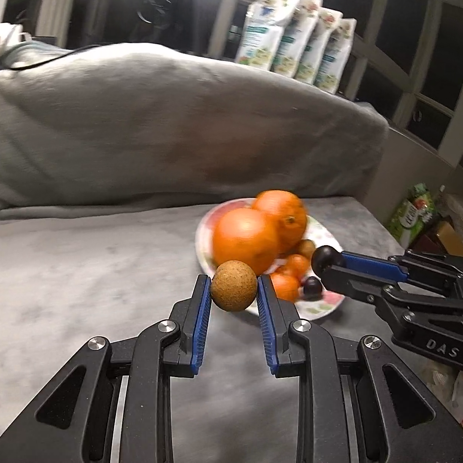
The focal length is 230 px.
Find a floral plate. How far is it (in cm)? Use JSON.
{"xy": [330, 303], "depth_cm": 20.9}
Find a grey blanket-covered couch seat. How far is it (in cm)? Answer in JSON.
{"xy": [60, 273], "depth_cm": 18.6}
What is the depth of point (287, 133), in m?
0.31
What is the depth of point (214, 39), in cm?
77.6
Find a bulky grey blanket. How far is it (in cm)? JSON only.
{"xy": [148, 121], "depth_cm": 21.5}
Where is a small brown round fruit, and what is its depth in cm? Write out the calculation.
Position in the image: (233, 285)
Edges: (233, 260), (233, 311)
Span in pixels = 311 − 260 = 51 px
True span ≈ 2.6 cm
Distance = focal length × true span ÷ span in pixels = 230 × 2.6 ÷ 51 = 11.7 cm
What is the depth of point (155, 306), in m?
0.20
